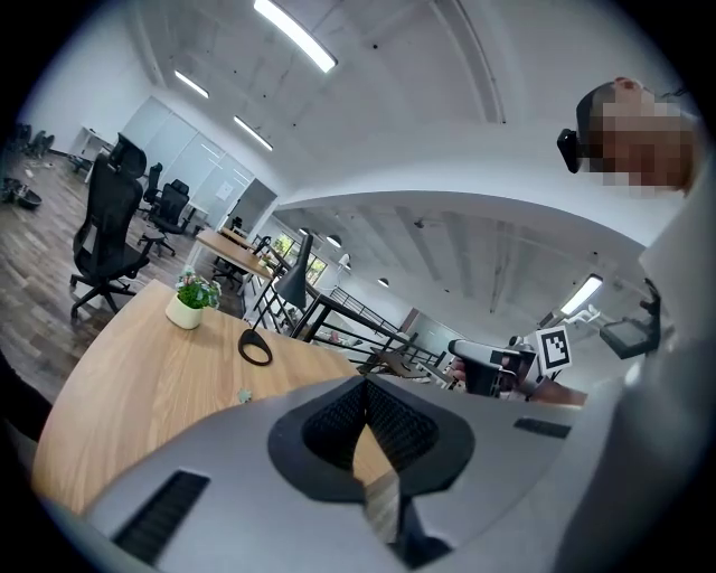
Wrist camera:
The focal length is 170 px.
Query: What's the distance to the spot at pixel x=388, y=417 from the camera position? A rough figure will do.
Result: I'd say 3 in.
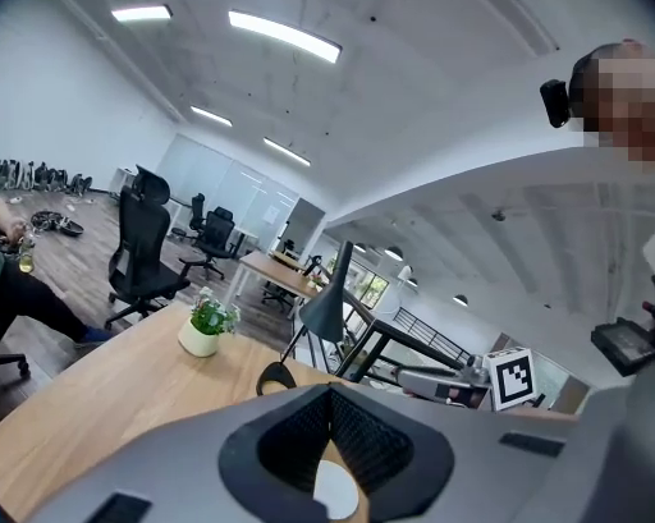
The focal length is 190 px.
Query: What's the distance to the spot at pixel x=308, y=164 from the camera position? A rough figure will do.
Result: I'd say 169 in.
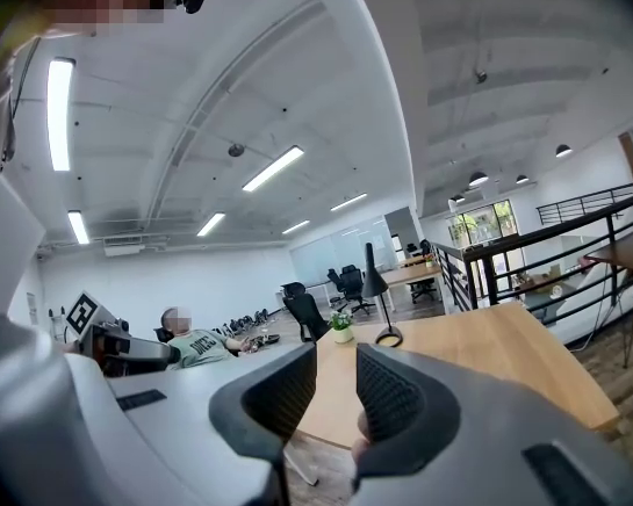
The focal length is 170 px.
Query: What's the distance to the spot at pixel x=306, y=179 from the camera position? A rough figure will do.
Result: I'd say 184 in.
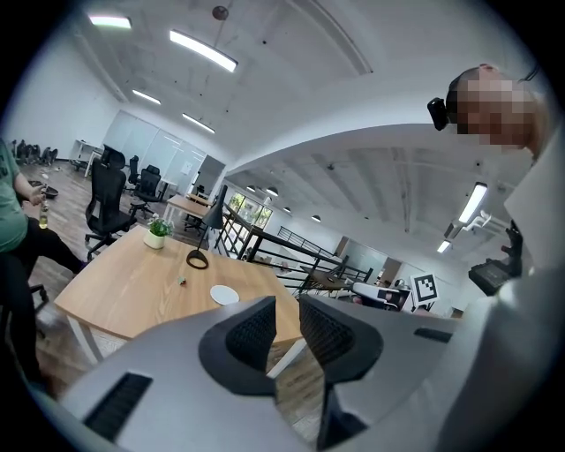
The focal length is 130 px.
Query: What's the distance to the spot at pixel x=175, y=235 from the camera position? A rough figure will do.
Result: I'd say 92 in.
